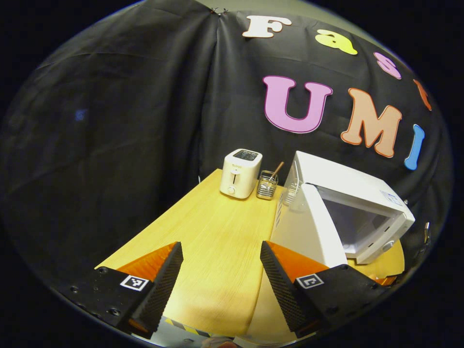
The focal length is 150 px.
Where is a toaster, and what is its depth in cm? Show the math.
Position in the image: (241, 172)
Opposite edges: (223, 170), (257, 177)
Apparent span = √((257 - 223)² + (177 - 170)²) = 35 px
Actual span ≈ 13.1 cm
Depth = focal length × actual span / apparent span = 150 × 13.1 / 35 = 56.1 cm
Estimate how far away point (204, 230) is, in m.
0.419
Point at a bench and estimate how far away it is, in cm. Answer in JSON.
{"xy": [211, 231], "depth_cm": 41.7}
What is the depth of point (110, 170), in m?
0.425
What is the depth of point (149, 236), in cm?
35.8
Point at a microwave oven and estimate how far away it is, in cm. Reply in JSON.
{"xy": [347, 203], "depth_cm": 23.1}
